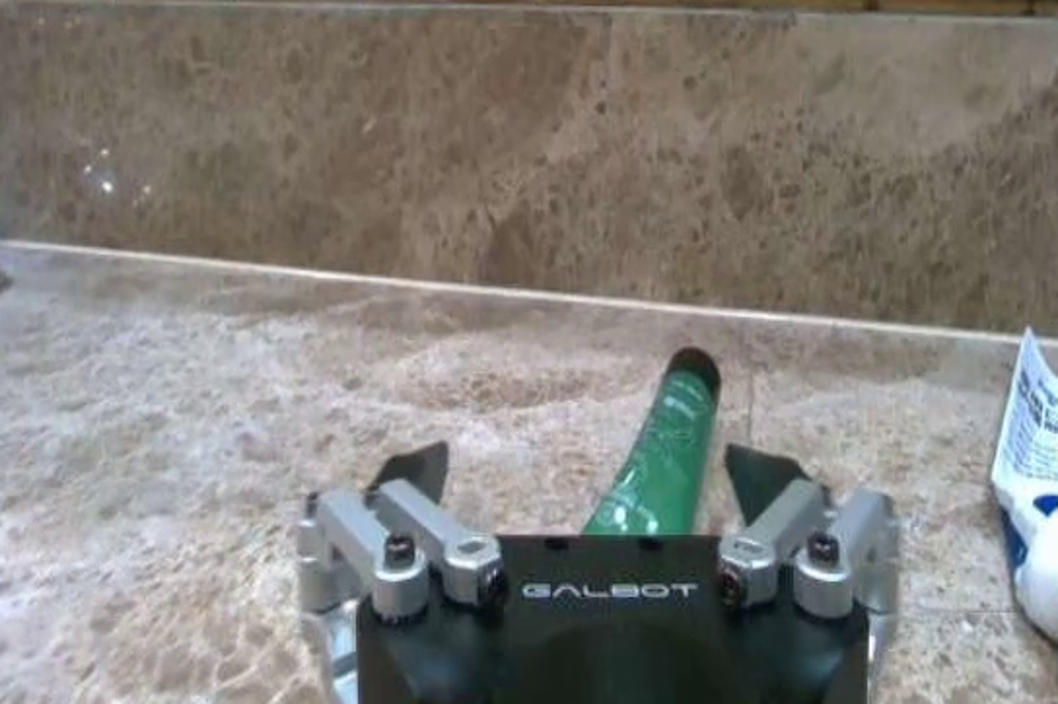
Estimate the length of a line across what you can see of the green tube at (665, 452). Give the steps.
True span ≈ 2.6 cm
Opposite edges: (636, 438), (705, 473)
Span in the image = √((705 - 636)² + (473 - 438)²) = 77 px
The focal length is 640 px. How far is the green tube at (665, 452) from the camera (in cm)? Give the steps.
Depth = focal length × true span / span in the image = 640 × 2.6 / 77 = 21.6 cm
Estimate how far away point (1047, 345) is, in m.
0.33
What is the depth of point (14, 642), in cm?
18.5
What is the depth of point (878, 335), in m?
0.33
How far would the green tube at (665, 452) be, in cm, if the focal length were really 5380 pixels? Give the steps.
Depth = focal length × true span / span in the image = 5380 × 2.6 / 77 = 181.7 cm
